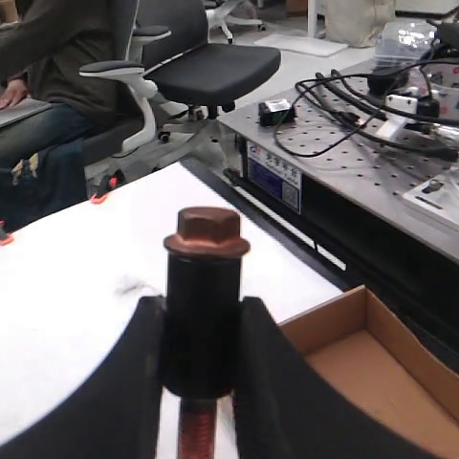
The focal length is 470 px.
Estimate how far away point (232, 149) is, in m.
0.72
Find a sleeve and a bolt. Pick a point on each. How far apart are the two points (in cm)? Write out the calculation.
Sleeve: at (43, 31), depth ~ 128.4 cm
Bolt: at (208, 229), depth ~ 10.9 cm
Offset in the image plane ~ 63.7 cm
Depth offset = 128.4 - 10.9 = 117.5 cm
Straight-line distance = sqrt(offset in the image plane**2 + depth offset**2) = sqrt(63.7**2 + 117.5**2) = 133.7 cm
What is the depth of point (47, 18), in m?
1.28
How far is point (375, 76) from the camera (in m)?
0.71
